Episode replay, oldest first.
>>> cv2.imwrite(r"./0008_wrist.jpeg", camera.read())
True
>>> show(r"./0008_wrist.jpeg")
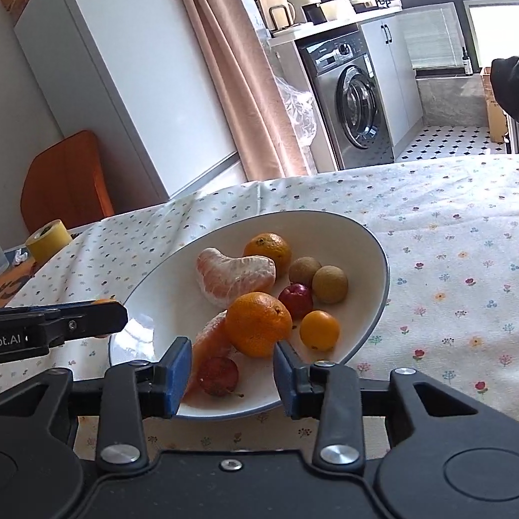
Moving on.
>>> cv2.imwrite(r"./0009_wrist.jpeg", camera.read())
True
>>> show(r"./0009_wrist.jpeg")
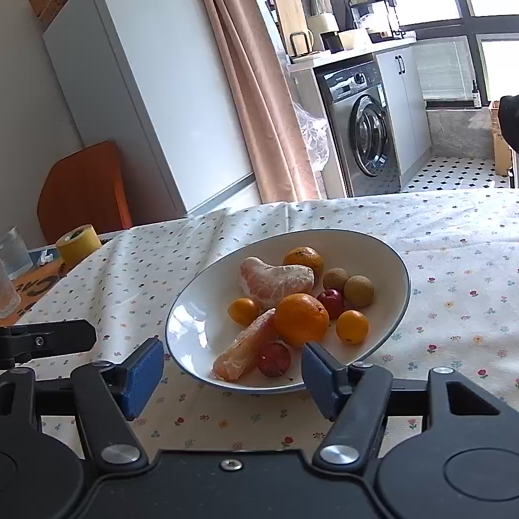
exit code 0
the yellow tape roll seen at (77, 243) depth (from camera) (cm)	63.0
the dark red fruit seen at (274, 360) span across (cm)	2.6
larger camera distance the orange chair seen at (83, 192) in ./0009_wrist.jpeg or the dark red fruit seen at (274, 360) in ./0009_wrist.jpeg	orange chair
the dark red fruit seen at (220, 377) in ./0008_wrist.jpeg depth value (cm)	21.9
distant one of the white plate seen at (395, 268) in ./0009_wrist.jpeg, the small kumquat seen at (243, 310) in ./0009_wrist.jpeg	small kumquat
